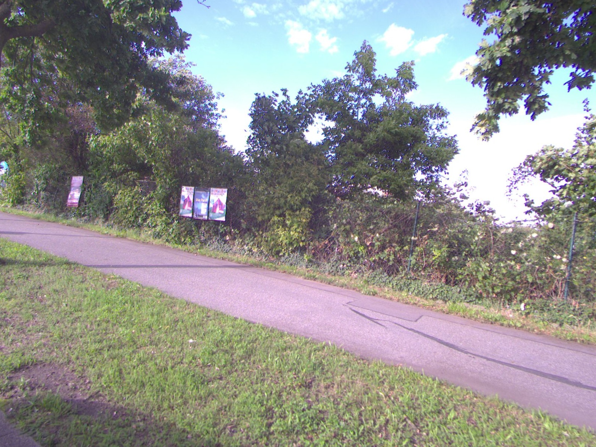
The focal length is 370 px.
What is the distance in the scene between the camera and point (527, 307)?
619 centimetres

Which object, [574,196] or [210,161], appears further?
[210,161]

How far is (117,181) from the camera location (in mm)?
12469

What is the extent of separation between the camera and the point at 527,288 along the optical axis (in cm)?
668

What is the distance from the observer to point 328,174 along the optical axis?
388 inches

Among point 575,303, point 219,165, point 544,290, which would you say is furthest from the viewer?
point 219,165

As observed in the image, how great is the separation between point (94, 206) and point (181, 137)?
4.49 m

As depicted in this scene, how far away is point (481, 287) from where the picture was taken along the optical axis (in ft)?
21.2

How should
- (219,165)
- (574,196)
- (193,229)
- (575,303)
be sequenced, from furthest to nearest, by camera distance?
(219,165), (193,229), (574,196), (575,303)

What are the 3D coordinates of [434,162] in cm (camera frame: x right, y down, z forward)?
(350, -149, 939)

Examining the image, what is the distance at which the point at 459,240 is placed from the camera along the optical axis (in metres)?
8.02

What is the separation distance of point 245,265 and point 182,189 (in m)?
3.76

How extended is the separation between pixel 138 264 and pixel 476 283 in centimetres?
678

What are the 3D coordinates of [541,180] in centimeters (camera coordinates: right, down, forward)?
(580, -100, 861)

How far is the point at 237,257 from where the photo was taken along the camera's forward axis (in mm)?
9499

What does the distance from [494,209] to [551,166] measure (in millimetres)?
1503

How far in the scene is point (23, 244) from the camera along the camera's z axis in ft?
27.5

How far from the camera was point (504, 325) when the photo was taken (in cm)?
587

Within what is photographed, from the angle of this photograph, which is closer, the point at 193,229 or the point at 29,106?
the point at 29,106

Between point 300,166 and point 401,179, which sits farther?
point 300,166

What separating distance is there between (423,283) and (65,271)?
21.3 feet

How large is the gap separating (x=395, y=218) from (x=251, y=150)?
14.8 feet

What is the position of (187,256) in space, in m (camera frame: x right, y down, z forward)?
(-2.79, 0.81, 9.31)
